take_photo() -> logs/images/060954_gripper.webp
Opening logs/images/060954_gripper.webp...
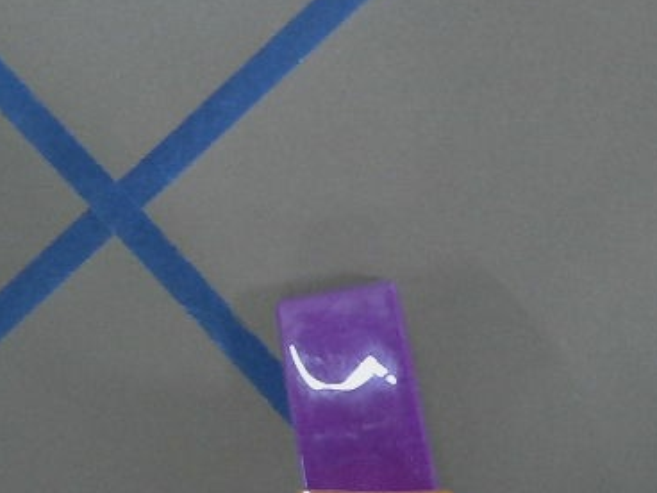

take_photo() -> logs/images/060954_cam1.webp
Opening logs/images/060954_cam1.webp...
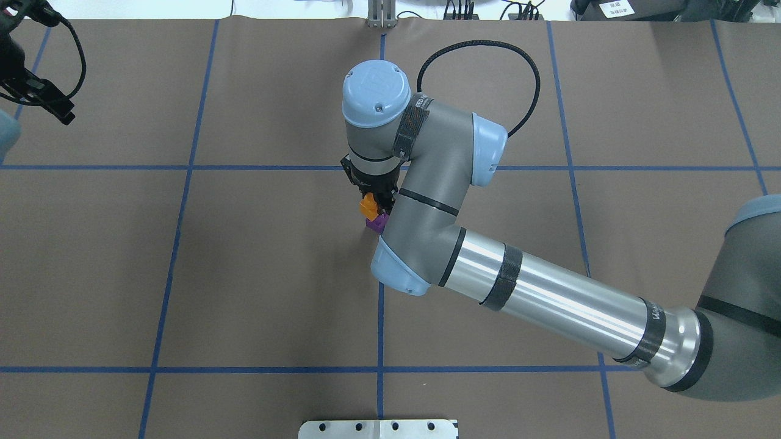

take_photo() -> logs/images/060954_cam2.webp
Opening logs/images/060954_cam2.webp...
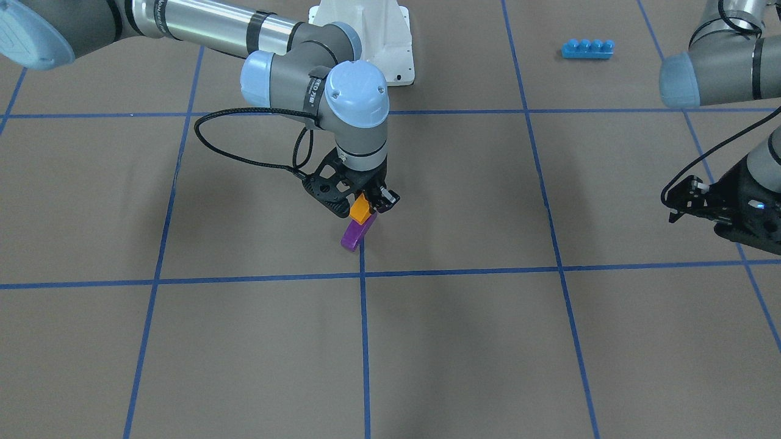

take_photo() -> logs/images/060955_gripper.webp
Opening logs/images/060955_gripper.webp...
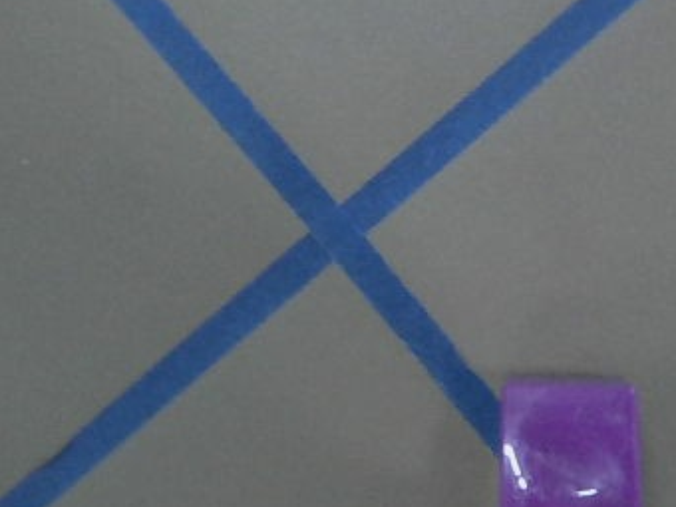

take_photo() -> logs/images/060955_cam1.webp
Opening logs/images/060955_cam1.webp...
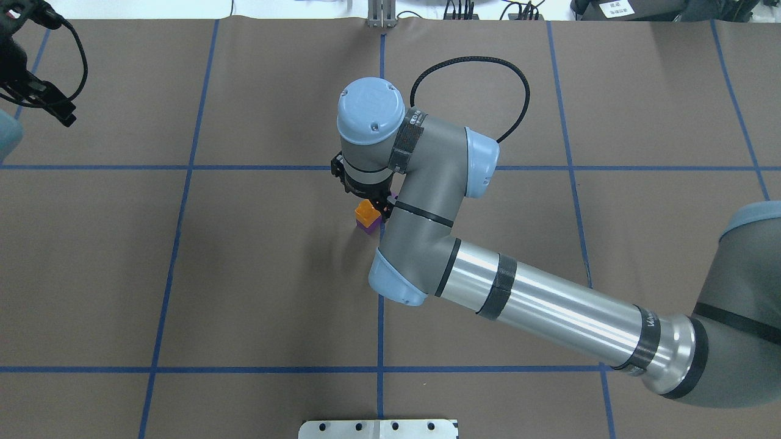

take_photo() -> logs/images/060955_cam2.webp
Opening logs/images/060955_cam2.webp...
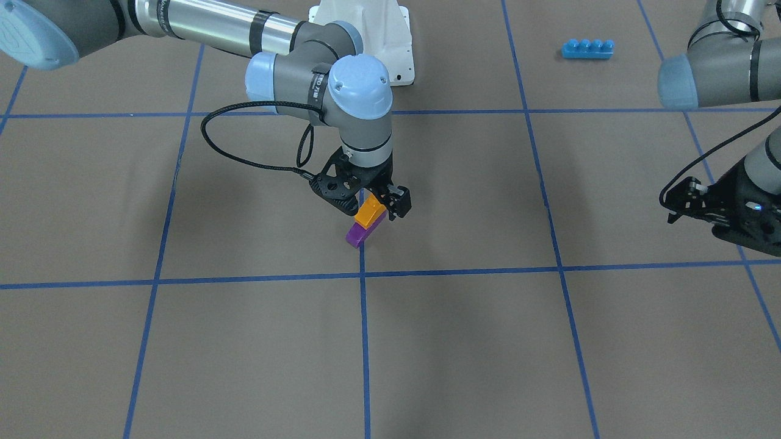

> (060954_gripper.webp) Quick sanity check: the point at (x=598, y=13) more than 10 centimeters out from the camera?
yep
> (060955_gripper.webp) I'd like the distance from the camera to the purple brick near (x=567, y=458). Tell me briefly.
The purple brick near (x=567, y=458) has a depth from the camera of 19.7 centimeters.
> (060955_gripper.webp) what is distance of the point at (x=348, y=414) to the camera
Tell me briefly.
The distance between the lens and the point at (x=348, y=414) is 23.4 centimeters.
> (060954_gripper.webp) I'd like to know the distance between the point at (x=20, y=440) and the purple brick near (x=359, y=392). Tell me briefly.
The estimated distance from the purple brick near (x=359, y=392) to the point at (x=20, y=440) is 9.7 centimeters.
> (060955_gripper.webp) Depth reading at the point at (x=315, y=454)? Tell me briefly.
The estimated depth of the point at (x=315, y=454) from the camera is 23.5 centimeters.
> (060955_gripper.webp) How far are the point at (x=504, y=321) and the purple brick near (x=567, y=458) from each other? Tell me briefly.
From the point at (x=504, y=321) to the purple brick near (x=567, y=458) it is 4.2 centimeters.
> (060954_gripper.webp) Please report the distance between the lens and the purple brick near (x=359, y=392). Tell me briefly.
The camera is separated from the purple brick near (x=359, y=392) by 20.2 centimeters.
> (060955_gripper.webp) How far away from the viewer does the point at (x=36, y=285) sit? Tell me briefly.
From the lens, the point at (x=36, y=285) is about 25.3 centimeters away.
